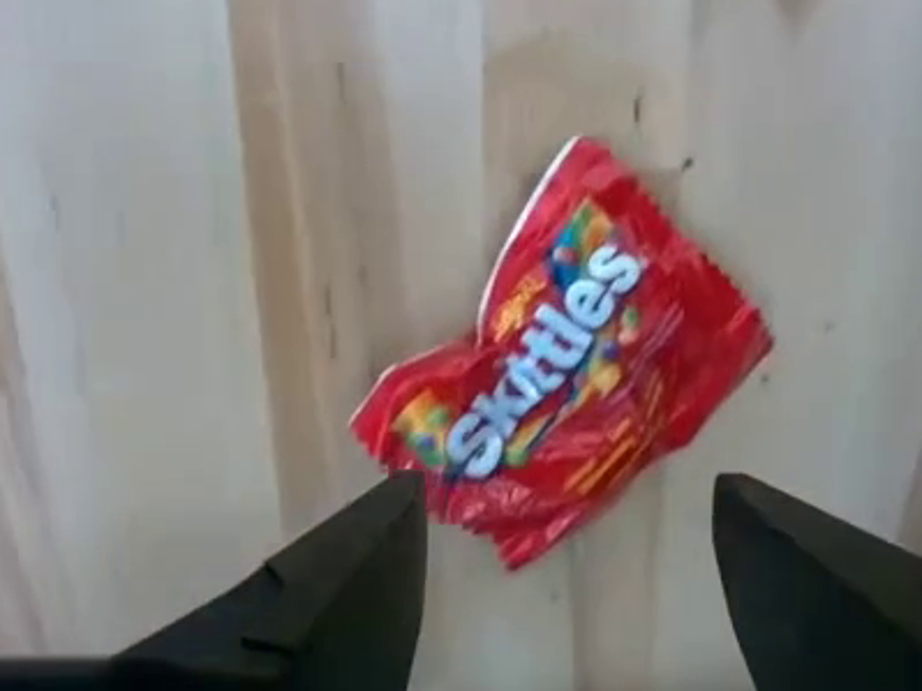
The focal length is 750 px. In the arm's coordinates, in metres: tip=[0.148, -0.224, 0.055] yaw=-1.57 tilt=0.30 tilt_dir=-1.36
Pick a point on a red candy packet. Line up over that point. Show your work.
Red candy packet: pixel (620, 336)
Spot straight below the gripper: (489, 405)
Gap right in the picture ≈ 0.029 m
Gap up in the picture ≈ 0.013 m
Picture right, in the arm's axes = (cos(yaw), sin(yaw)) = (cos(-1.57), sin(-1.57)) = (0.001, -1.000)
Picture up, in the arm's axes = (-sin(yaw), cos(yaw)) = (1.000, 0.001)
Move = gap right × picture right + gap up × picture up = 0.029 × (0.001, -1.000) + 0.013 × (1.000, 0.001) = (0.013, -0.029) m
New position = tip + move = (0.148, -0.224) + (0.013, -0.029) = (0.161, -0.253) m
Length of the move = √(0.013² + (-0.029)²) = 0.032 m
Lined up to begin with (within 0.02 m)? 0.032 ≥ 0.02, so no
